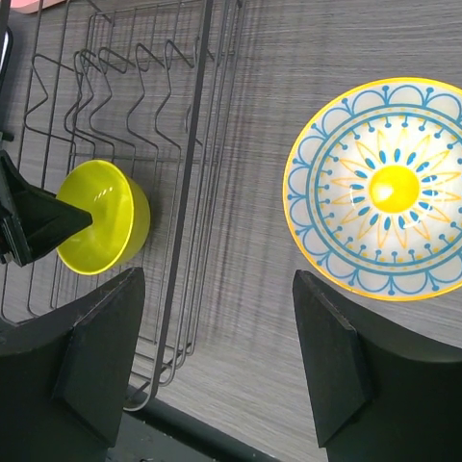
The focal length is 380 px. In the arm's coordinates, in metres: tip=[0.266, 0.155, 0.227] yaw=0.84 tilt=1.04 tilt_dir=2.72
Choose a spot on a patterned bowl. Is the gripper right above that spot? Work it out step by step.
Patterned bowl: at (402, 196)
Going straight down, the gripper lands at: (328, 270)
Error right in the image ≈ 0.065 m
Error up in the image ≈ 0.049 m
Image right, in the arm's axes = (cos(yaw), sin(yaw)) = (cos(0.84), sin(0.84)) = (0.667, 0.745)
Image up, in the arm's axes = (-sin(yaw), cos(yaw)) = (-0.745, 0.667)
Move = error right × image right + error up × image up = 0.065 × (0.667, 0.745) + 0.049 × (-0.745, 0.667) = (0.007, 0.081) m
Goal = tip + move = (0.266, 0.155) + (0.007, 0.081) = (0.273, 0.236) m
Length of the move = √(0.007² + 0.081²) = 0.081 m
Lined up (within 0.02 m)? 0.081 ≥ 0.02, so no
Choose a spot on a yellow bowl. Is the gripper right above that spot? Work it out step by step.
Yellow bowl: at (97, 187)
Going straight down, the gripper lands at: (328, 270)
Error right in the image ≈ -0.234 m
Error up in the image ≈ 0.086 m
Image right, in the arm's axes = (cos(yaw), sin(yaw)) = (cos(0.84), sin(0.84)) = (0.667, 0.745)
Image up, in the arm's axes = (-sin(yaw), cos(yaw)) = (-0.745, 0.667)
Move = error right × image right + error up × image up = -0.234 × (0.667, 0.745) + 0.086 × (-0.745, 0.667) = (-0.220, -0.117) m
Goal = tip + move = (0.266, 0.155) + (-0.220, -0.117) = (0.046, 0.038) m
Length of the move = √((-0.220)² + (-0.117)²) = 0.249 m
Lined up (within 0.02 m)? 0.249 ≥ 0.02, so no
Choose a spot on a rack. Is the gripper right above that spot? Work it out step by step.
Rack: at (131, 90)
Going straight down, the gripper lands at: (328, 270)
Error right in the image ≈ -0.224 m
Error up in the image ≈ 0.208 m
Image right, in the arm's axes = (cos(yaw), sin(yaw)) = (cos(0.84), sin(0.84)) = (0.667, 0.745)
Image up, in the arm's axes = (-sin(yaw), cos(yaw)) = (-0.745, 0.667)
Move = error right × image right + error up × image up = -0.224 × (0.667, 0.745) + 0.208 × (-0.745, 0.667) = (-0.304, -0.028) m
Goal = tip + move = (0.266, 0.155) + (-0.304, -0.028) = (-0.038, 0.127) m
Length of the move = √((-0.304)² + (-0.028)²) = 0.305 m
Lined up (within 0.02 m)? 0.305 ≥ 0.02, so no
